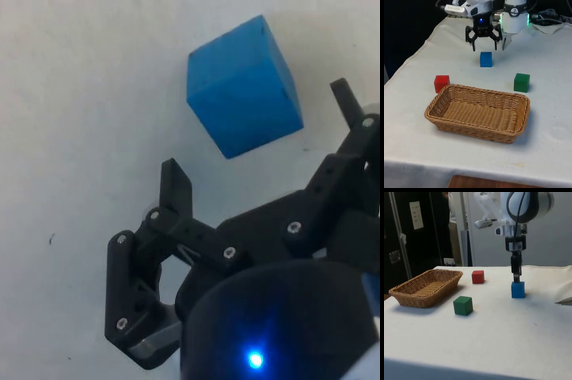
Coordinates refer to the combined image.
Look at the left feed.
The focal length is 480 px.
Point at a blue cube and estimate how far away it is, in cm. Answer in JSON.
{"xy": [244, 86], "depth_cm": 24.6}
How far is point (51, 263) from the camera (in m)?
0.43
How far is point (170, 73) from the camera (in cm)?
29.8
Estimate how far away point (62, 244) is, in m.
0.41
